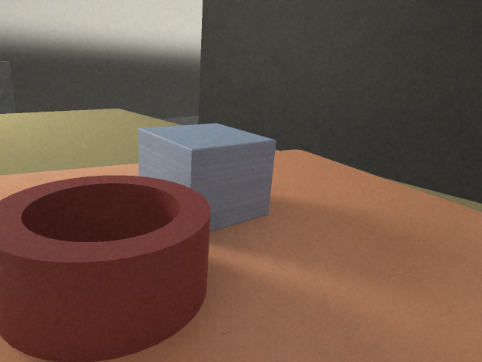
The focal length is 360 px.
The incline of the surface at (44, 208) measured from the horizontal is 90 degrees.
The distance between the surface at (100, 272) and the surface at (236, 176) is 15.0 cm.
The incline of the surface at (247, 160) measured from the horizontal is 90 degrees.
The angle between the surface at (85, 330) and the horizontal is 90 degrees.
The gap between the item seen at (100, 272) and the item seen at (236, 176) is 1.8 cm.
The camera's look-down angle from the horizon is 18 degrees.
